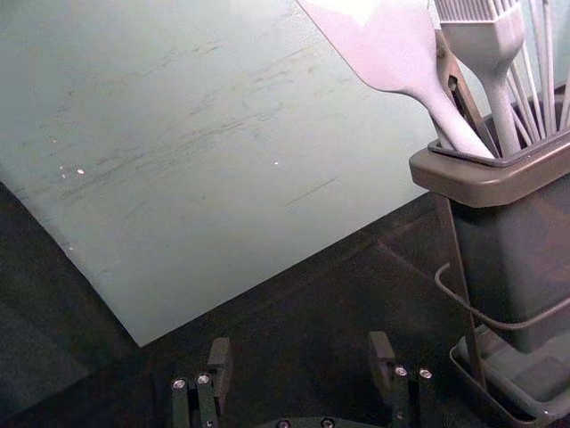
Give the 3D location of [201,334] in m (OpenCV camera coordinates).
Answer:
(-0.095, 0.141, 0.391)

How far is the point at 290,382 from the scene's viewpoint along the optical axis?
297 millimetres

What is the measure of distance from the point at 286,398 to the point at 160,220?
0.467 m

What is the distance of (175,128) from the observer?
626 mm

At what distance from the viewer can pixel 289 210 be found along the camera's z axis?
0.745 metres

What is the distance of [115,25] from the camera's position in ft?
1.815

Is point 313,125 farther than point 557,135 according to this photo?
Yes

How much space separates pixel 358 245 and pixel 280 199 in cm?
32.8

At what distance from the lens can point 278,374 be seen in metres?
0.308

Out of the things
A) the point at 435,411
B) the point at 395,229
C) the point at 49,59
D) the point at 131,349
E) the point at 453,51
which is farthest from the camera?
the point at 131,349

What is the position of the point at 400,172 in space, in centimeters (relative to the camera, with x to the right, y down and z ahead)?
(26.2, -8.3, 80.9)

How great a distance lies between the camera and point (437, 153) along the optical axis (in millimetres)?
174

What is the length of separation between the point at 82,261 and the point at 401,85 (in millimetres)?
662

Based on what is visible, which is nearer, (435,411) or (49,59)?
(435,411)

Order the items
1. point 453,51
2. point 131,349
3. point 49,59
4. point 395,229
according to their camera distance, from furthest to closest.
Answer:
1. point 131,349
2. point 49,59
3. point 395,229
4. point 453,51

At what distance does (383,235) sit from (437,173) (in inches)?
10.75

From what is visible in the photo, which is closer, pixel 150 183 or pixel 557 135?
pixel 557 135

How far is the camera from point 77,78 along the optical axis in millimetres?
559

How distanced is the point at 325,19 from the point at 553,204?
13.1cm

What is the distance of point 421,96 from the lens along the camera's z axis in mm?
159

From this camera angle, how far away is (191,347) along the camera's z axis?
38.1 cm

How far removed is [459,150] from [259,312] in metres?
0.289

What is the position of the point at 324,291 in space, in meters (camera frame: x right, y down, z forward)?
(0.041, 0.089, 0.381)
